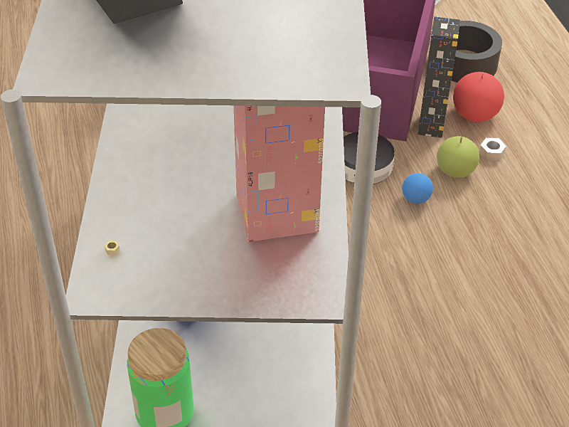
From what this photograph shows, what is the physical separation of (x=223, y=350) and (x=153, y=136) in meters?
0.285

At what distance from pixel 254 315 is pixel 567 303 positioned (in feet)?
1.738

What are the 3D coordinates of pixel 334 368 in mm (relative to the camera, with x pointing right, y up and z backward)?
(60, -186, -1212)

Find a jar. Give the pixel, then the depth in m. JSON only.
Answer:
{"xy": [160, 378], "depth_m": 1.067}

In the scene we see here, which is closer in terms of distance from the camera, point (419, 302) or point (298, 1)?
point (298, 1)

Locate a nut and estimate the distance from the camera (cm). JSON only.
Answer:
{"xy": [492, 149], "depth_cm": 147.7}

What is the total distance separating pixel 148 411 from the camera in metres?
1.109

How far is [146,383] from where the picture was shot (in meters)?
1.073

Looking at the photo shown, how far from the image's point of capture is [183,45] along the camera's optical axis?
2.624 feet

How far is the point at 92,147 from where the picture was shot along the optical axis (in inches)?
58.92

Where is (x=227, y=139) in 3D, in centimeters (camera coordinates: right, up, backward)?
(-6.3, 8.1, -111.2)

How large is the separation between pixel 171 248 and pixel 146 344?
143 millimetres

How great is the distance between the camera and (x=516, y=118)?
5.098 ft

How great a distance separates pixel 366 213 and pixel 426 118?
27.58 inches

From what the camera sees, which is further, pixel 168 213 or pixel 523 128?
pixel 523 128

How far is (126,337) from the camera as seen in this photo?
1242 mm

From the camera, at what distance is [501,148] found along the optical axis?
147.9 cm

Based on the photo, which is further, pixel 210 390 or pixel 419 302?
pixel 419 302

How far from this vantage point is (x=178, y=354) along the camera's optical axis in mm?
1077
